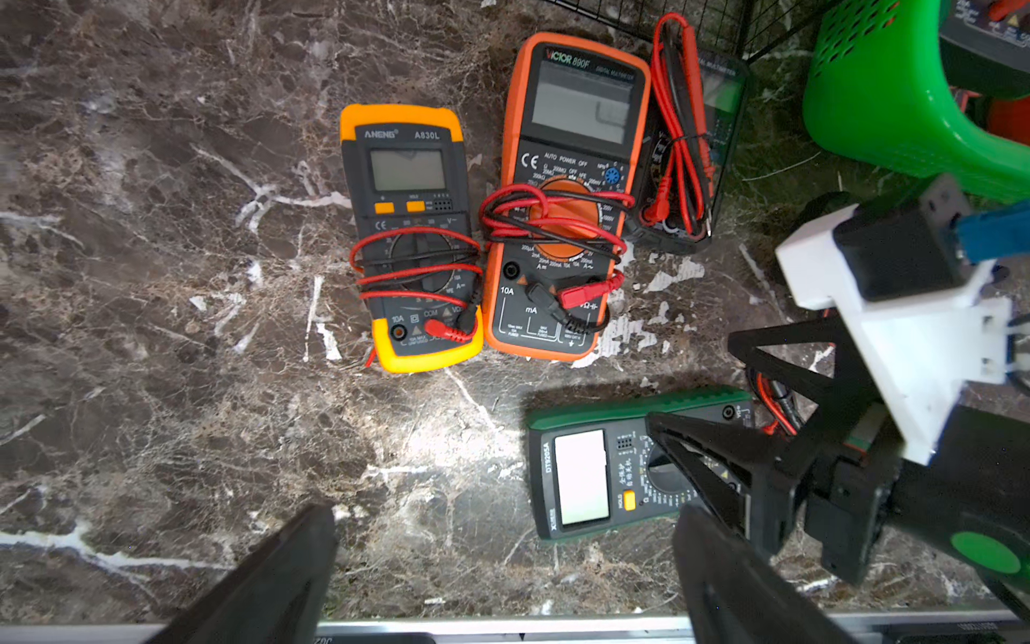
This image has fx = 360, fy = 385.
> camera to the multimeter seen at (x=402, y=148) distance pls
20.3 centimeters.
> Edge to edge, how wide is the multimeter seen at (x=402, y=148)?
6.3 centimeters.
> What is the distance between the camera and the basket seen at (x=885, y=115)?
20.0 centimeters.
